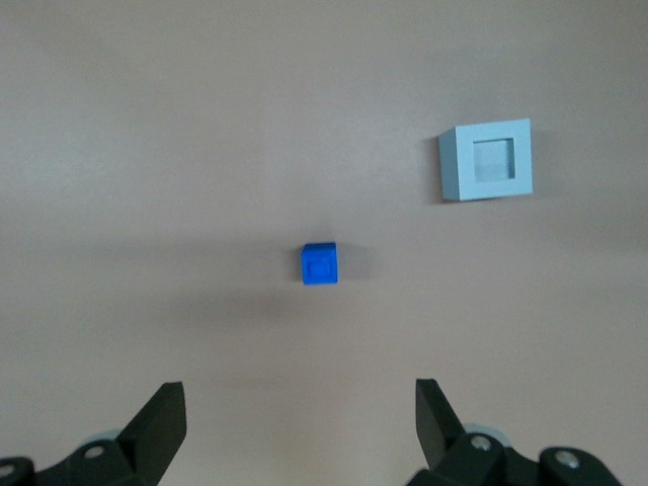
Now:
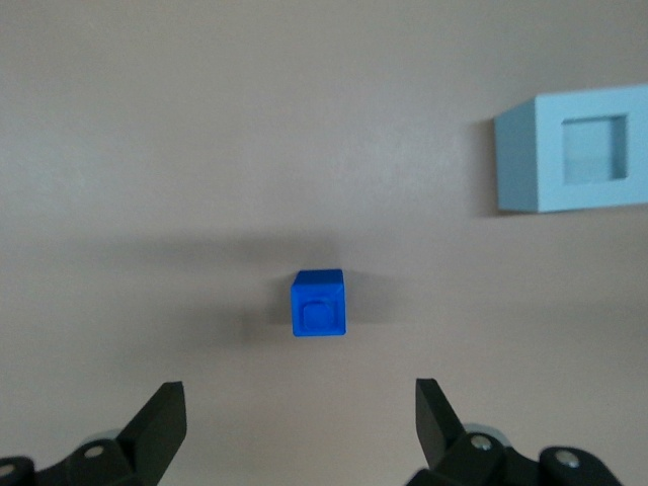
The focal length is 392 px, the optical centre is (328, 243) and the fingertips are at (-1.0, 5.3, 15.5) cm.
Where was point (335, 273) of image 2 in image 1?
[331, 244]
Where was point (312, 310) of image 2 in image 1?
[315, 266]
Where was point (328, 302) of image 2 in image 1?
[325, 261]
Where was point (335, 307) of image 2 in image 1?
[330, 264]
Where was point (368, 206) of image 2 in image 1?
[352, 198]
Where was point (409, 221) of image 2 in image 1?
[381, 208]
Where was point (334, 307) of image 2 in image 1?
[330, 264]
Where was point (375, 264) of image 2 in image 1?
[359, 239]
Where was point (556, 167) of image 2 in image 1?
[470, 171]
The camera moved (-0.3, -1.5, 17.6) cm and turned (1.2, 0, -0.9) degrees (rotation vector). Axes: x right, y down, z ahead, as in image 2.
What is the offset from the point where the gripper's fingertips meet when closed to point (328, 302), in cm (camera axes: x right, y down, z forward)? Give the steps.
Same point in image 1: (325, 261)
Lens distortion: small
Without the rotation = (325, 261) rotated by (-1.2, 0, 0.9) degrees = (325, 269)
Disparity in y = 269 - 302 = -33 px
Pixels from centre = 269 - 243 = 26 px
Depth = (focal length · move down - pixels from centre · move ahead) / disparity = (392 · (-1.5) - 26 · 17.6) / (-33) = (-588 - 457.6) / (-33) = -1045.6 / (-33) = 31.7 cm
Right of the camera = (x - centre x) · depth / focal length = (328 - 328) · 31.7 / 392 = 0.0 cm
Down from the camera = (y - centre y) · depth / focal length = (302 - 243) · 31.7 / 392 = 4.8 cm
From the fingertips = (right, down, depth) - fingertips = (0.0, 4.8, 31.7) - (-1.0, 5.3, 15.5) = (1.0, -0.5, 16.2) cm
If I closed now, would that point be between the fingertips? no
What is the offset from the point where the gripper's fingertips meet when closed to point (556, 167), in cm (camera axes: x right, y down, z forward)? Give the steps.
Same point in image 1: (470, 171)
Lens distortion: small
Without the rotation = (470, 171) rotated by (-1.2, 0, 0.9) degrees = (471, 182)
Disparity in x = 471 - 556 = -85 px
Pixels from centre = 471 - 328 = 143 px
Depth = (focal length · move right - pixels from centre · move ahead) / disparity = (392 · (-0.3) - 143 · 17.6) / (-85) = (-117.6 - 2516.8) / (-85) = -2634.4 / (-85) = 31.0 cm
Right of the camera ≈ 18.2 cm
Down from the camera ≈ -6.1 cm
From the fingertips = (right, down, depth) - fingertips = (18.2, -6.1, 31.0) - (-1.0, 5.3, 15.5) = (19.2, -11.4, 15.5) cm
If I closed now, would that point be between the fingertips? no
